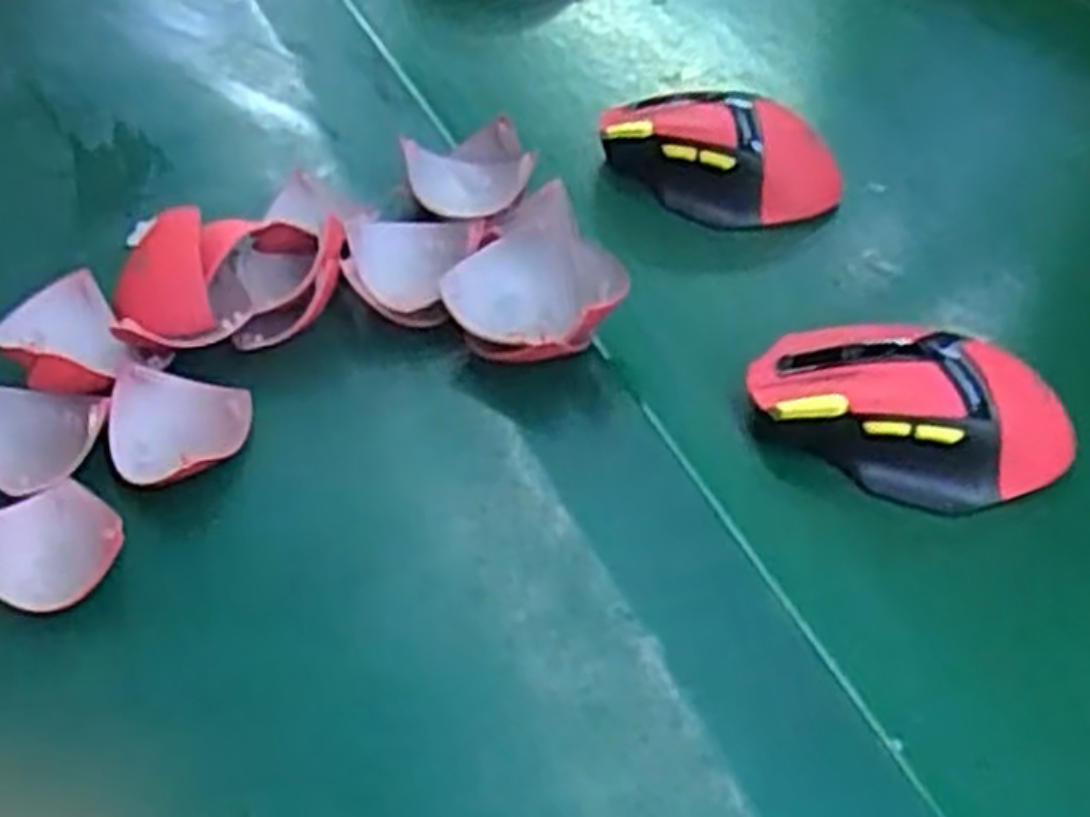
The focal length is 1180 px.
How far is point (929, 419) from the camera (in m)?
0.43
